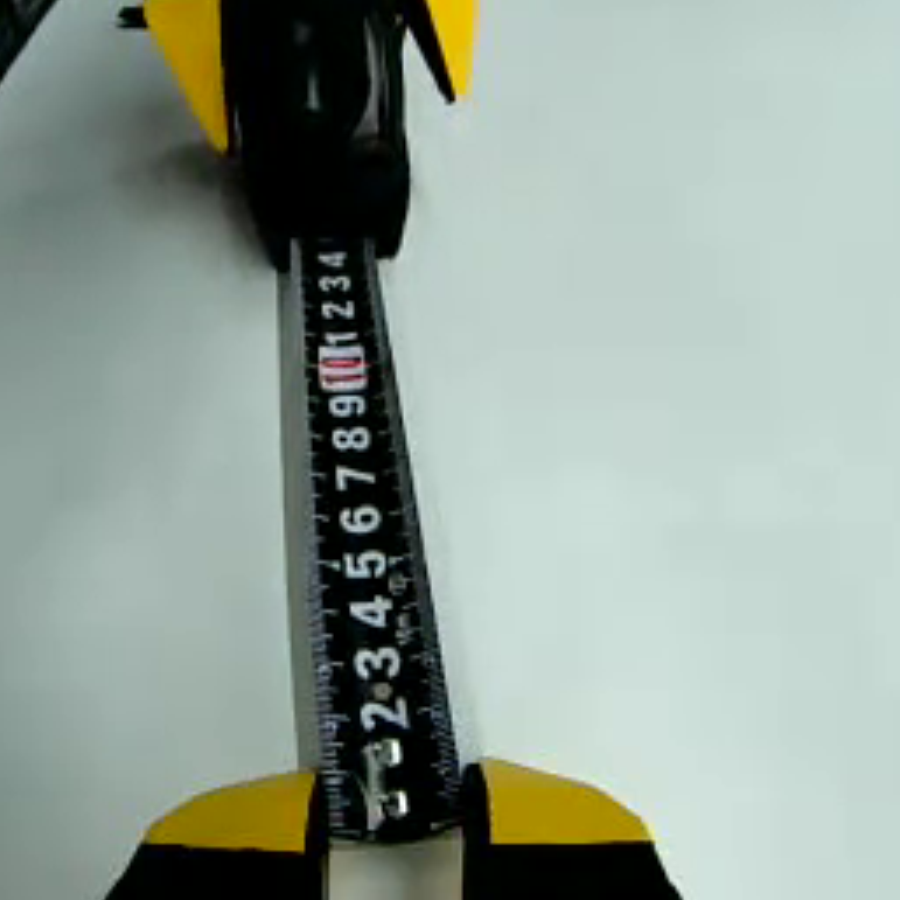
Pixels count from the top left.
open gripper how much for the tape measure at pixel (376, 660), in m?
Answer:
0.022
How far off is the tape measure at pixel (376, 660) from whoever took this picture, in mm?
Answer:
129
